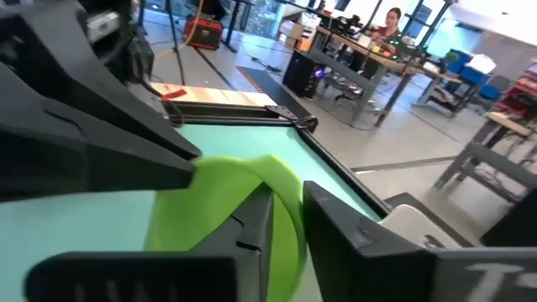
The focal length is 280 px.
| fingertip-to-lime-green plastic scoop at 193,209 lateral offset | left 4.2 centimeters |
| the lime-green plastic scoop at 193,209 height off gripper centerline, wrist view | down 0.9 centimeters |
